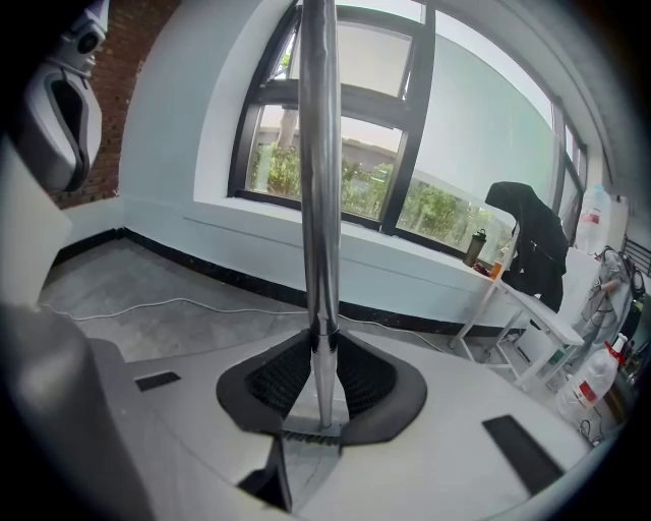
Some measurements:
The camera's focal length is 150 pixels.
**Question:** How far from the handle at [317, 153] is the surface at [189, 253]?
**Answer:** 91.9 centimeters

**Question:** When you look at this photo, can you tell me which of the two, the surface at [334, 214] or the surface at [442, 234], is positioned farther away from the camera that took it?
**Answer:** the surface at [442, 234]

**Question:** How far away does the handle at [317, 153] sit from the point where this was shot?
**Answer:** 6.5 centimeters

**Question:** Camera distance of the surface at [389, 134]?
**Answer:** 69.3 centimeters

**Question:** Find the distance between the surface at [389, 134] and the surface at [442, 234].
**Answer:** 69.1 centimeters

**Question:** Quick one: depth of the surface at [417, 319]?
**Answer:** 66.5 centimeters

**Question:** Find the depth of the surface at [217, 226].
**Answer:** 58.7 centimeters

